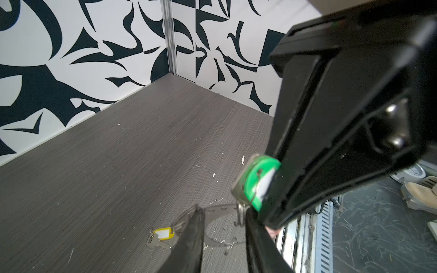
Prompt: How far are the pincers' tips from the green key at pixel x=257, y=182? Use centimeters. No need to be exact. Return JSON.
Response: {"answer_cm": 4}

